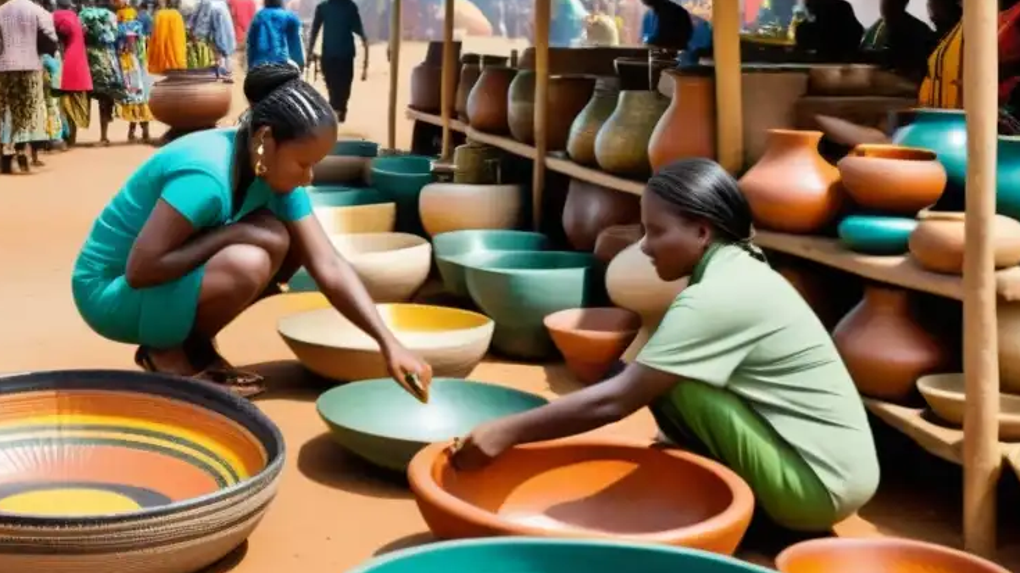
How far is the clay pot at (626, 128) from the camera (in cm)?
561.3
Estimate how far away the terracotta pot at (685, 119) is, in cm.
501.6
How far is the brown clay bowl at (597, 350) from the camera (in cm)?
498.0
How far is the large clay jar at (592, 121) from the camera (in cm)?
608.6
